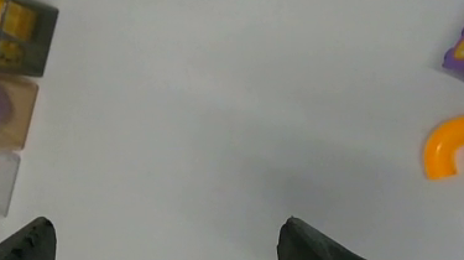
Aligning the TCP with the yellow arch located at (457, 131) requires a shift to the right.
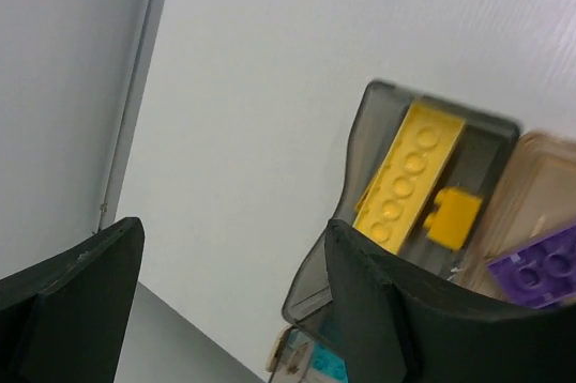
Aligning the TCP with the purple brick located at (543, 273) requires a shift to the right.
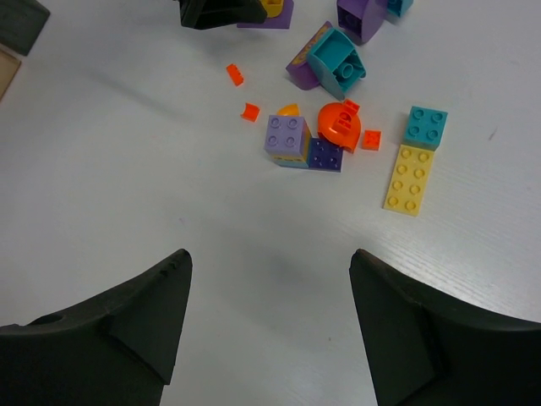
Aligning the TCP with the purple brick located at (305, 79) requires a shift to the right.
